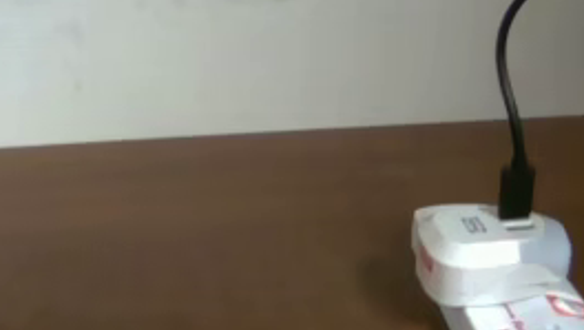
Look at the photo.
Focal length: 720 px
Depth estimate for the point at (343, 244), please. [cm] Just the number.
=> 47.0
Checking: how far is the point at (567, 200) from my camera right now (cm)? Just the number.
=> 52.8
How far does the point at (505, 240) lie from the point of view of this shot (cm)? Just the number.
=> 36.5
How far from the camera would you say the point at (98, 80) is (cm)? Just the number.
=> 59.7
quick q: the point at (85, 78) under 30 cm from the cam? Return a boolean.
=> false
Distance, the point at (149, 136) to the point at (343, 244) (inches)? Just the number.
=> 9.2
